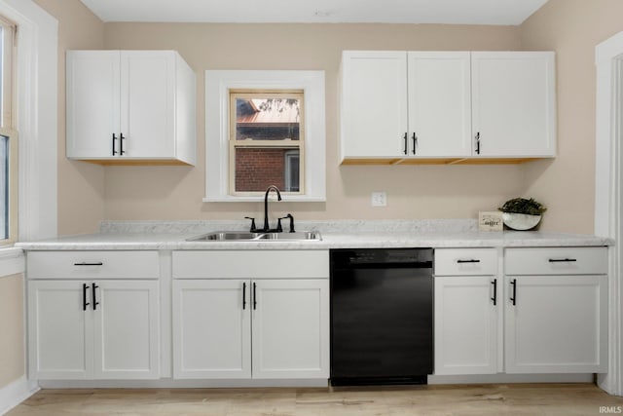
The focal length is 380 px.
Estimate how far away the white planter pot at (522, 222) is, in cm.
271.3
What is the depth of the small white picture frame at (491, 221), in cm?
281.2
